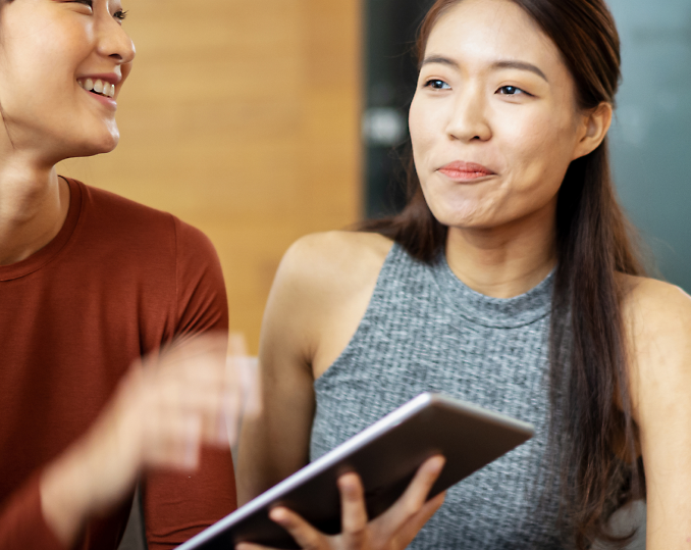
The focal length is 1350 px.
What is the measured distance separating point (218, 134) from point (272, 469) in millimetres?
274

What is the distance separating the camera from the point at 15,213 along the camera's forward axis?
2.97ft

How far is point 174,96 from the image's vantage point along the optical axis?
105 centimetres

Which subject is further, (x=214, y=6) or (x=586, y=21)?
(x=214, y=6)

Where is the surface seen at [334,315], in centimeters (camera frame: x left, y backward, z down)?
(1, -106, 3)

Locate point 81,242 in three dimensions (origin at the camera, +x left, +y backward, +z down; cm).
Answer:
(19, -94, -2)

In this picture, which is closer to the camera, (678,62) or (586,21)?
(586,21)

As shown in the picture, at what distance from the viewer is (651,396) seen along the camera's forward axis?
0.98 m

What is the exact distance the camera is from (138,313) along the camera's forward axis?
3.06 ft

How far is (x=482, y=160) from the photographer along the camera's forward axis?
0.95m

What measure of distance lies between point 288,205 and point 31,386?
331 millimetres

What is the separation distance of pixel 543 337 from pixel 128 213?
317 mm

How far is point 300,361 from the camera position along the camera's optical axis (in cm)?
106

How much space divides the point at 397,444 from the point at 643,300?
13.3 inches

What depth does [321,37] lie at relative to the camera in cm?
126

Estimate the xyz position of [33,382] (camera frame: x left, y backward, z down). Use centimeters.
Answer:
(21, -89, 7)

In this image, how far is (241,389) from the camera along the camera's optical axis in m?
1.00

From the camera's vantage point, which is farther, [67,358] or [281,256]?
[281,256]

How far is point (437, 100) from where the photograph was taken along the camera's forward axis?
937 mm

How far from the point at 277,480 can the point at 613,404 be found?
0.27 metres

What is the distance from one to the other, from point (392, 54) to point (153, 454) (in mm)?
372
